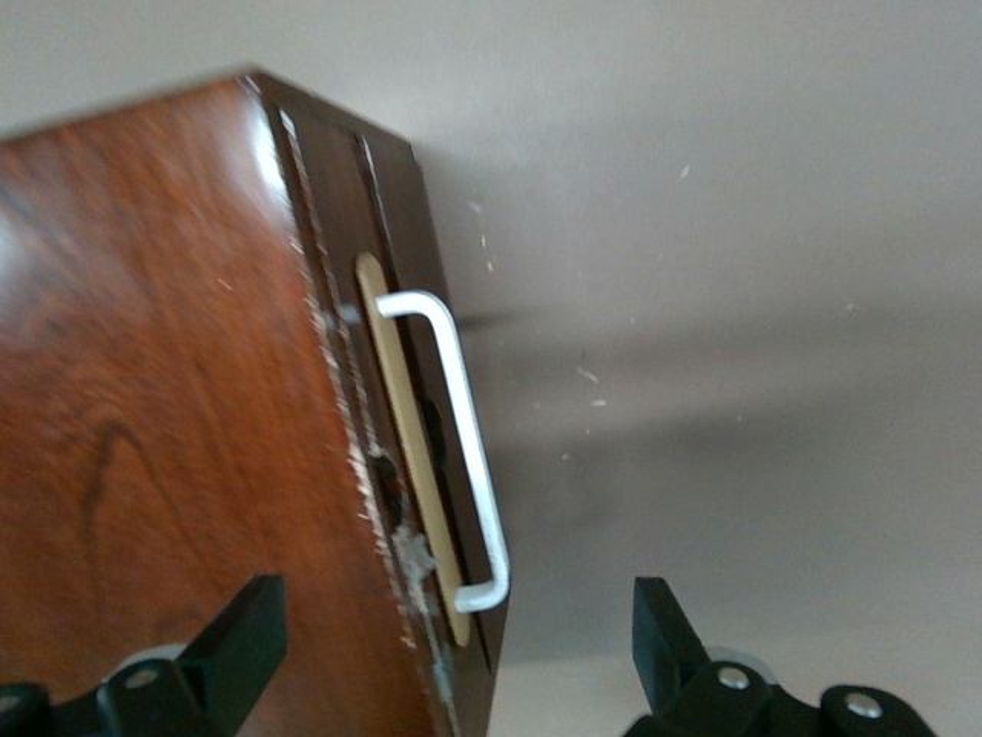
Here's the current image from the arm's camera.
Q: Operator question: how far should I jog the arm left/right and up/down to center on the shut drawer near column 402, row 446? Roughly is fine. Reply in plain English.
A: Slide 0.03 meters to the left and 0.02 meters up.
